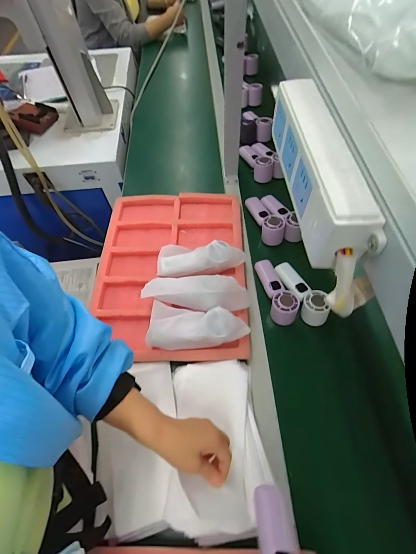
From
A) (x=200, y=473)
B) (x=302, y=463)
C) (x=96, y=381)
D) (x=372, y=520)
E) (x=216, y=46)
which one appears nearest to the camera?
(x=96, y=381)

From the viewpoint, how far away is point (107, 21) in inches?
47.59

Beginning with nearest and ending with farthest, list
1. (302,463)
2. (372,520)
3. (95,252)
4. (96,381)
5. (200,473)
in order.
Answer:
(96,381), (200,473), (372,520), (302,463), (95,252)

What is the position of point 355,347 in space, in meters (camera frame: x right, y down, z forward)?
(0.323, 0.154, 0.601)

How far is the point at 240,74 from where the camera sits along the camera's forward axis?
38.96 inches

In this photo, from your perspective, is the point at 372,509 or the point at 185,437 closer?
the point at 185,437

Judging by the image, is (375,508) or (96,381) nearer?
(96,381)

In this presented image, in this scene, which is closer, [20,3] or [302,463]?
[302,463]

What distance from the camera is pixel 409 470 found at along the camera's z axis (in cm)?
50.8

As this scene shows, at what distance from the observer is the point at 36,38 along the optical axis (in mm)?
692

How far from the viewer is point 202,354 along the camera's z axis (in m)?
0.533

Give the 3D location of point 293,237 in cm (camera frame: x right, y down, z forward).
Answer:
(21.2, -9.9, 67.4)

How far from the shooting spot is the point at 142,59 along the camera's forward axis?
4.454 ft

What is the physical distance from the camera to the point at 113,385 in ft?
1.112

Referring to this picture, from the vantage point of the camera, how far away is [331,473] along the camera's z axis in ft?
1.828

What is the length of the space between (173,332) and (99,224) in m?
0.728

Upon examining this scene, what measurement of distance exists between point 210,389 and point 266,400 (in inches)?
4.58

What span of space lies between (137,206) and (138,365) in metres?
0.414

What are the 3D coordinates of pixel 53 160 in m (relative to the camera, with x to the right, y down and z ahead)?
(-0.524, -0.399, 0.943)

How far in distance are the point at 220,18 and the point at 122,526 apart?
6.262ft

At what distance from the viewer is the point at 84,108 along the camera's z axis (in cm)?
88.0

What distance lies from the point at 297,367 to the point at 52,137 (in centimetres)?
103.1

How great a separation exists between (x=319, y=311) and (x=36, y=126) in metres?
1.005
